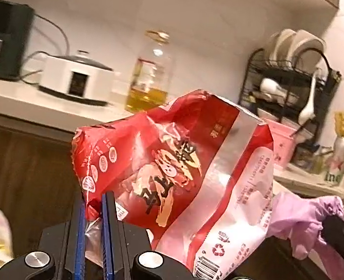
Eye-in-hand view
- Need the farther of the purple glove near (x=312, y=224) and the spot at (x=169, y=271) from the camera.
- the purple glove near (x=312, y=224)
- Is the spot at (x=59, y=52) at less than 20 inches from the camera? Reply YES or NO.
- NO
- Give me the range from the camera to the spot at (x=330, y=13). Round it.
- ~49 inches
- Who is nearer to the camera, the spot at (x=4, y=228) or the spot at (x=249, y=36)?
- the spot at (x=4, y=228)
- Camera distance of the spot at (x=247, y=241)? Round it.
- ~7 inches
- How far is the spot at (x=25, y=172) from me, looking through this camera? Round it.
- ~30 inches
- Kindly provide the distance between the purple glove near (x=312, y=224) and the spot at (x=25, y=172). Round it.
- ~30 inches
